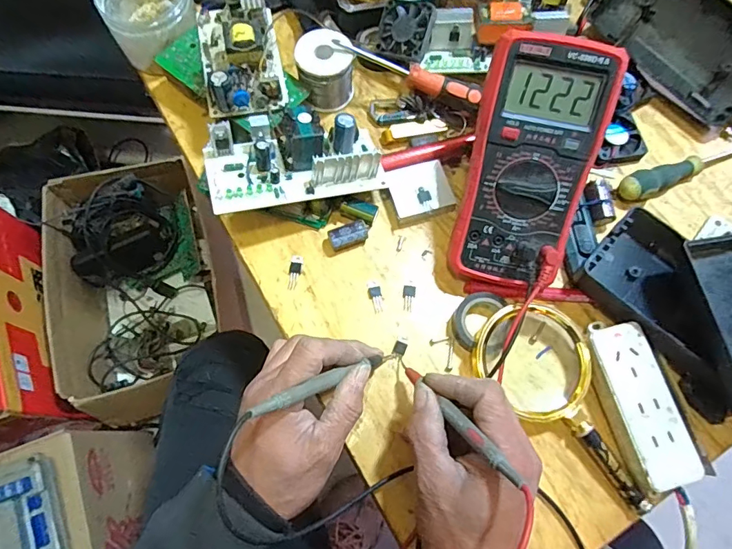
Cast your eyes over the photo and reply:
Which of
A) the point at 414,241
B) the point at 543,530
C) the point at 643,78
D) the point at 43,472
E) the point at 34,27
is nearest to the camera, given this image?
the point at 543,530

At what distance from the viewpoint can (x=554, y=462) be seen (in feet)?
1.189

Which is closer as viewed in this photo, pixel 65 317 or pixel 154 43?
pixel 154 43

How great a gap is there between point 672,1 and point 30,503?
869mm

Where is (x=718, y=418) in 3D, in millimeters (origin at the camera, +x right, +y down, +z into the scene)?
(275, 112, 368)

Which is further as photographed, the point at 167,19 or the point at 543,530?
the point at 167,19

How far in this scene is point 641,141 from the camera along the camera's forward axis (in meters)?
0.448

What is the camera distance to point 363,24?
471mm

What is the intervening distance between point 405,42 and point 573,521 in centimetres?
42.8

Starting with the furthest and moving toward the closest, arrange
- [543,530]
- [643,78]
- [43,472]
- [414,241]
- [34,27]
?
[34,27], [43,472], [643,78], [414,241], [543,530]

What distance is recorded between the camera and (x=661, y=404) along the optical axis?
34.9 cm

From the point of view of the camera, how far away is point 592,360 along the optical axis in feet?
1.198

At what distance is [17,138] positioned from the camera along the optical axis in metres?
0.986

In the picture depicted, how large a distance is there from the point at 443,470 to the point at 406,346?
112 millimetres

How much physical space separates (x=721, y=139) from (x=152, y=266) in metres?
0.880

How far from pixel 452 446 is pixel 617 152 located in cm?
31.9

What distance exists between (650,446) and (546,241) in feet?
0.542

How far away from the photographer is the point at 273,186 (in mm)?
388

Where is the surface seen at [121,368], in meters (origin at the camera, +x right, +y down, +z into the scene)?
(-0.442, 0.171, 0.856)

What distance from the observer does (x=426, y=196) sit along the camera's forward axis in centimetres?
41.5

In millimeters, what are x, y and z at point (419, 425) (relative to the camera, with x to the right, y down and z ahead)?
(35, 99, 310)

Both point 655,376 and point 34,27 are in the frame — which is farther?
point 34,27

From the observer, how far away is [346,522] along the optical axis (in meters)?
0.743
